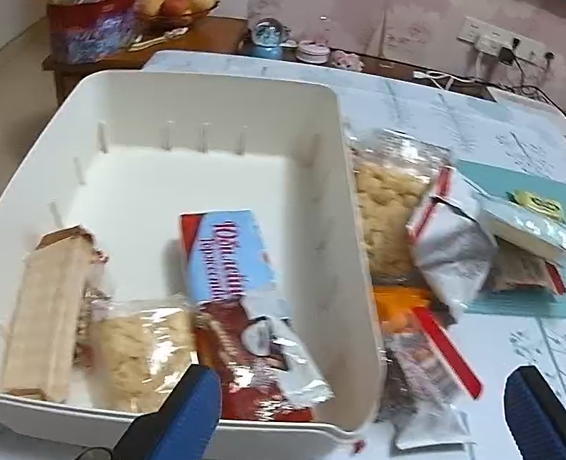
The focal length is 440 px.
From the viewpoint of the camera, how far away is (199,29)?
1167mm

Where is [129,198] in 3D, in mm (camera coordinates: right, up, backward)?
(-142, 29, -389)

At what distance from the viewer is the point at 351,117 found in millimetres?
537

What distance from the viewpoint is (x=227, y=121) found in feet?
1.393

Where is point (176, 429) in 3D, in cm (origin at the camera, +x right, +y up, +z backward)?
(-2.5, -4.3, -8.8)

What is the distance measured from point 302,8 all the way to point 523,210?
1285mm

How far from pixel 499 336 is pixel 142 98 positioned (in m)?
0.391

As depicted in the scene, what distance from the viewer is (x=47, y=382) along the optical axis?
22.5 centimetres

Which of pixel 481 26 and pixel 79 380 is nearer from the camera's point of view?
pixel 79 380

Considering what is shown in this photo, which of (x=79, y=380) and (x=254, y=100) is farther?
(x=254, y=100)

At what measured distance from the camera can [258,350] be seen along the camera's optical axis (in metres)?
0.239

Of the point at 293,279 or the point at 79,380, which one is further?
the point at 293,279

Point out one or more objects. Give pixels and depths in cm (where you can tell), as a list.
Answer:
- wafer pack (46, 316): 25.4 cm
- fruit bowl (175, 4): 107.0 cm
- brown chocolate wrapper (253, 366): 23.4 cm
- clear cracker bag (142, 352)
- blue-and-white box (232, 251): 30.5 cm
- puffed-snack bag (390, 208): 33.8 cm

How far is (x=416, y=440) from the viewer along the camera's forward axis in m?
0.248

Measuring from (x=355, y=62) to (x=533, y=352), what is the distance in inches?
44.59

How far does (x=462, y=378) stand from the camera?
24.6 centimetres

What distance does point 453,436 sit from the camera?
0.250m

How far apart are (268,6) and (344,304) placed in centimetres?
135.8
